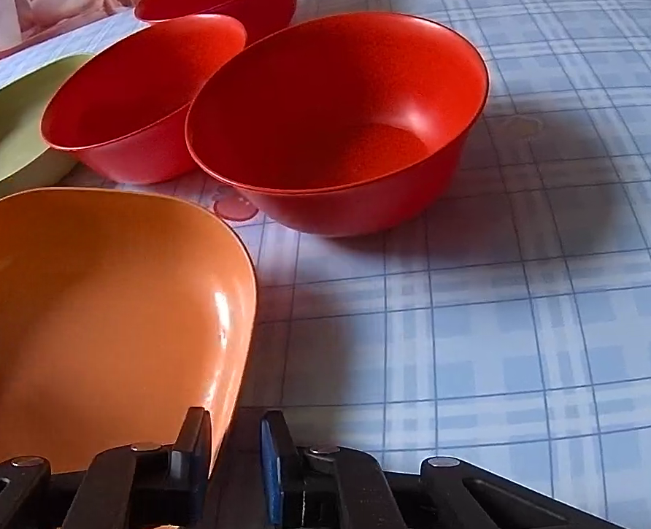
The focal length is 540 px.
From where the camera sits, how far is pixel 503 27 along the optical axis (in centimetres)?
30.3

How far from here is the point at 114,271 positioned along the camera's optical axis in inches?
7.77

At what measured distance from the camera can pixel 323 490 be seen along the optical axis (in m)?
0.089

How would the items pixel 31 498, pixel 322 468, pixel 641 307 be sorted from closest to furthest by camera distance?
pixel 31 498, pixel 322 468, pixel 641 307

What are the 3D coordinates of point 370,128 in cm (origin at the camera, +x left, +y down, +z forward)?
(-2.3, -6.5, 25.7)

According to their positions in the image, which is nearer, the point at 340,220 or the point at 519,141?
the point at 340,220

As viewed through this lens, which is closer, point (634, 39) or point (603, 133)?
point (603, 133)

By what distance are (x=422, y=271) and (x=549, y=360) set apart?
60mm

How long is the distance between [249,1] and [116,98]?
0.327 feet

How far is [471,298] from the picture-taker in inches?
7.61

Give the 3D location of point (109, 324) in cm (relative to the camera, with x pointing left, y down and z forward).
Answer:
(7.9, 2.2, 18.9)

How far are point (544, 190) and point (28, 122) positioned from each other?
36.7 cm

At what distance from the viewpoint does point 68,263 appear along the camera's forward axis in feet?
0.648

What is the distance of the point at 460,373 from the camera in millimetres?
176

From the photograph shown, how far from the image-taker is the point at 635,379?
0.157 m

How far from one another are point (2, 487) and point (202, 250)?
0.125 meters

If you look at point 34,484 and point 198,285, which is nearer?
point 34,484

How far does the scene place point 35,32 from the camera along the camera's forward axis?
63.2cm

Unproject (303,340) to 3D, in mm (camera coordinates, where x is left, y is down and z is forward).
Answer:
(8, 28, 199)

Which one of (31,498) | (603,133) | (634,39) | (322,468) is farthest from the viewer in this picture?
(634,39)

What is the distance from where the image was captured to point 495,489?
3.17 inches

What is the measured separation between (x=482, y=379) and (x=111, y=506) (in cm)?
13.3

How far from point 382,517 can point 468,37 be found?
0.298 m
